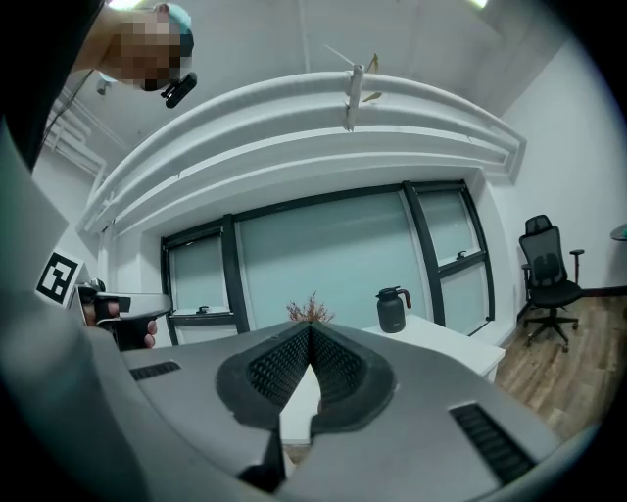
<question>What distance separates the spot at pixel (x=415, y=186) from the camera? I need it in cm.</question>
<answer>119.7 cm</answer>
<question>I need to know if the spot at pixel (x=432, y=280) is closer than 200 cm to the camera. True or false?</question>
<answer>true</answer>
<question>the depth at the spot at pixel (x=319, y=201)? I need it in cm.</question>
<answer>125.6 cm</answer>
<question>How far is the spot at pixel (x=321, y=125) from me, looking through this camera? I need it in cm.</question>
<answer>77.4 cm</answer>
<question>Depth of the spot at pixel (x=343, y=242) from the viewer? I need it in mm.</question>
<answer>1230 mm</answer>
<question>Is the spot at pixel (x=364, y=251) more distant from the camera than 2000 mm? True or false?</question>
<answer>false</answer>
